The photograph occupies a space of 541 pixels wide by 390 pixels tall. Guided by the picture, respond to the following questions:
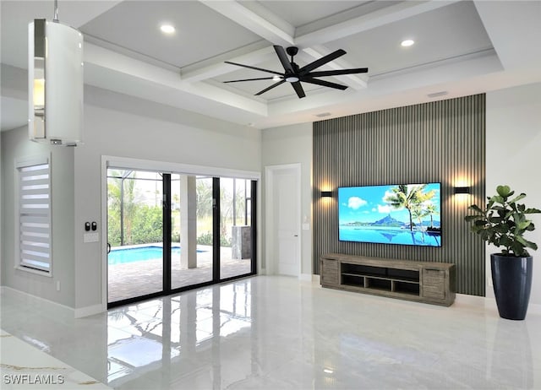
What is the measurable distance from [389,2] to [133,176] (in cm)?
406

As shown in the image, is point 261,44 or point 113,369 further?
point 261,44

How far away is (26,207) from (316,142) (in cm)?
501

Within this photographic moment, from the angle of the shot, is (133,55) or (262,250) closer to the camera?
(133,55)

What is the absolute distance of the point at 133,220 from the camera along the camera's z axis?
5516mm

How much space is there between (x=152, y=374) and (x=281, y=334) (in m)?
1.47

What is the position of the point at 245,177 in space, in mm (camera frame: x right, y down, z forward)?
(-490, -340, 7324)

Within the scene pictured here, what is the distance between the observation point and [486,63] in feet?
14.8

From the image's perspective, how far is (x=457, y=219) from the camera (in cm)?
548

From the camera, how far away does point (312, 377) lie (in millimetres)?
3127

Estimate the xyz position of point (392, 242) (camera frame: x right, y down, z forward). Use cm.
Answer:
(196, 77, 598)

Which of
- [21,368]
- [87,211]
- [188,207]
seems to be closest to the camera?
[21,368]

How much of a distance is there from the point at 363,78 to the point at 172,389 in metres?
4.48

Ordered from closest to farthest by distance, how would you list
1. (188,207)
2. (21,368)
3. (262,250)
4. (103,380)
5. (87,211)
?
(21,368)
(103,380)
(87,211)
(188,207)
(262,250)

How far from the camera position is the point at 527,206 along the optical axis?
4.96 metres

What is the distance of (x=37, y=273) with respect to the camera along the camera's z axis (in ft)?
18.1

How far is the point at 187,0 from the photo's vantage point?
332cm

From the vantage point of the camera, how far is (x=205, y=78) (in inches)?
199

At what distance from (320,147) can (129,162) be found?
341cm

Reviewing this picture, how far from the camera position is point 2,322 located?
4.60 meters

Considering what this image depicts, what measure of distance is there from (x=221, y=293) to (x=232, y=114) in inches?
119

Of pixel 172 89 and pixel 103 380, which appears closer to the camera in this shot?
pixel 103 380

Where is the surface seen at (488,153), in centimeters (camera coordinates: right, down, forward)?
(305, -59, 522)
